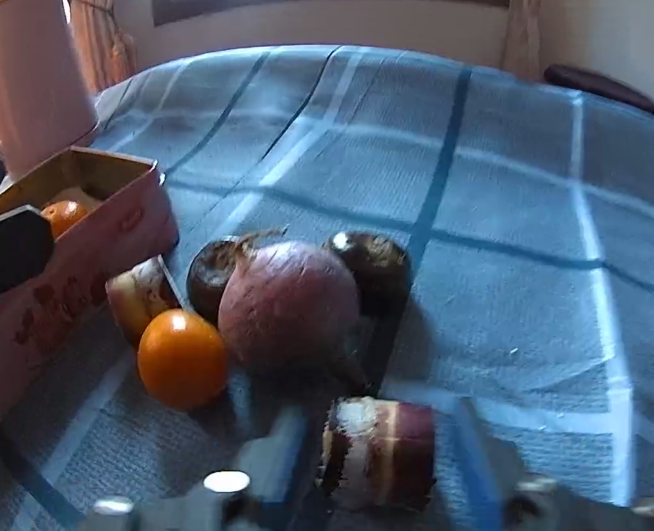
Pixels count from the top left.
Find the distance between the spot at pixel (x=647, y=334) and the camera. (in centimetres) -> 14.2
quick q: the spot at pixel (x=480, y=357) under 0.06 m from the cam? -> No.
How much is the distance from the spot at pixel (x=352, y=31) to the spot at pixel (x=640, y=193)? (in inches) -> 54.6
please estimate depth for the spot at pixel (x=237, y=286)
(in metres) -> 0.130
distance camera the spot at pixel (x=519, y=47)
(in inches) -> 70.1
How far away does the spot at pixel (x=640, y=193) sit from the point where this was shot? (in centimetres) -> 23.8
